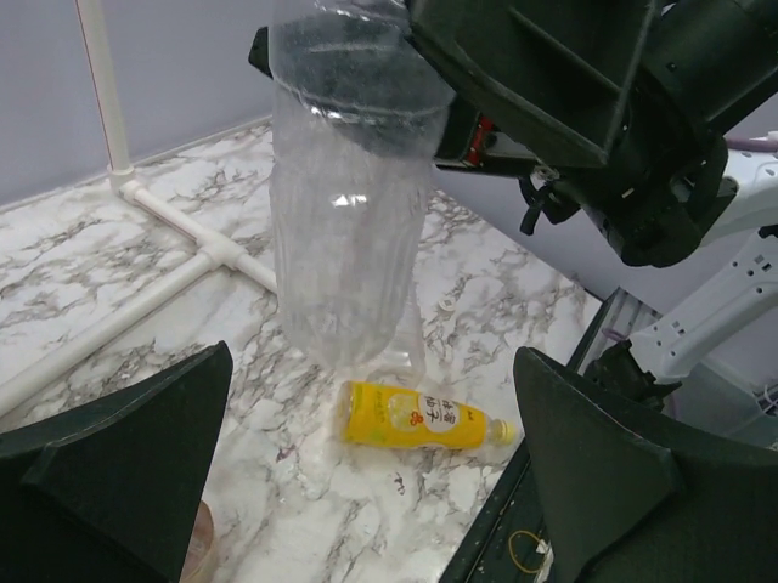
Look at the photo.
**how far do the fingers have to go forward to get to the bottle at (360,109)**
about 4.7 cm

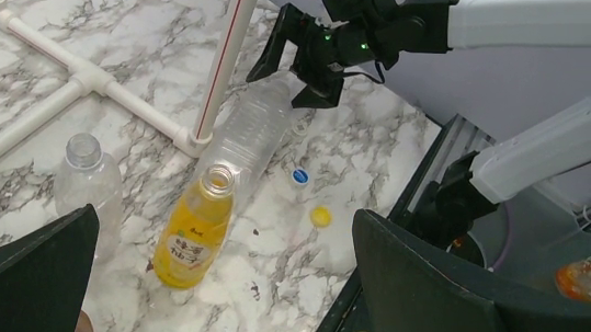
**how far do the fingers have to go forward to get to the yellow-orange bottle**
about 13.1 cm

